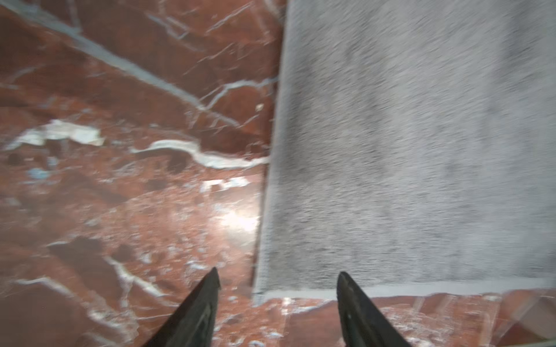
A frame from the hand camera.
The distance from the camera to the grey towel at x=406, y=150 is 17.0 centimeters.
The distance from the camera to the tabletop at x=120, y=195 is 14.7 centimeters.
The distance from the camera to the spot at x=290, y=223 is 17.7 centimeters.
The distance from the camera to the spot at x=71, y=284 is 15.6 centimeters.
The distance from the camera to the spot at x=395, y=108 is 16.2 centimeters.
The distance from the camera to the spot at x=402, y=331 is 24.2 centimeters.
